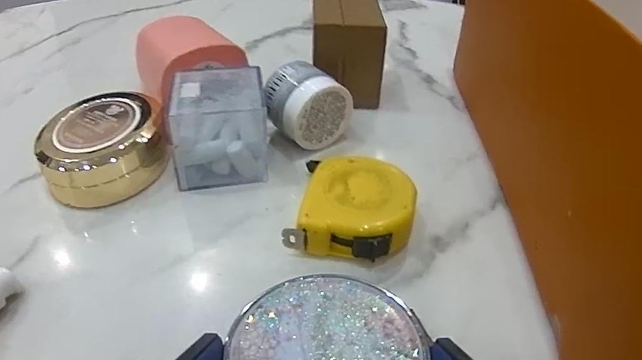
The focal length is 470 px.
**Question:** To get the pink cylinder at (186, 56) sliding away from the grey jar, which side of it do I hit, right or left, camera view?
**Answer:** right

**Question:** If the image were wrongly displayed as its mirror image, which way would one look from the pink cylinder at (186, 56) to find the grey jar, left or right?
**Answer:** left

